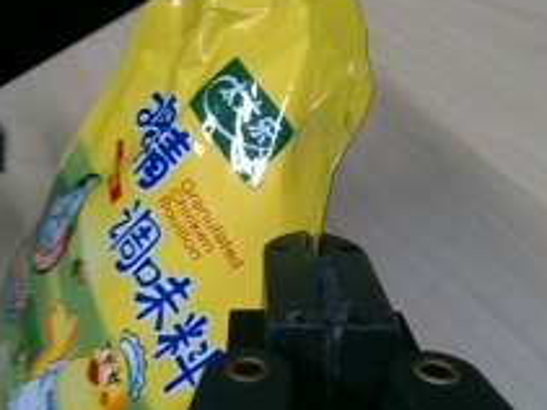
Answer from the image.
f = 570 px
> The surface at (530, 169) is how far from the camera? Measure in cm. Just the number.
23.9
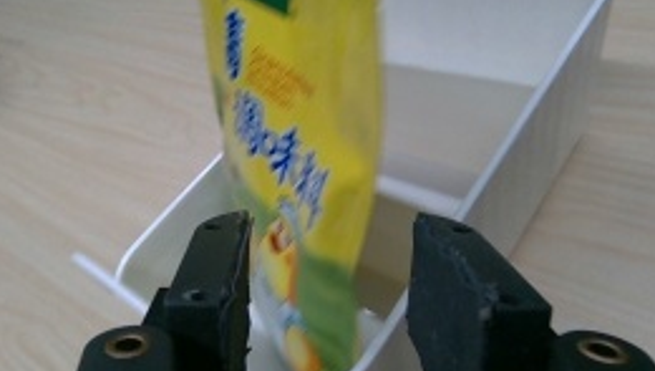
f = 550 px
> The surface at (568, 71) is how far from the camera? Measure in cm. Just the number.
21.1
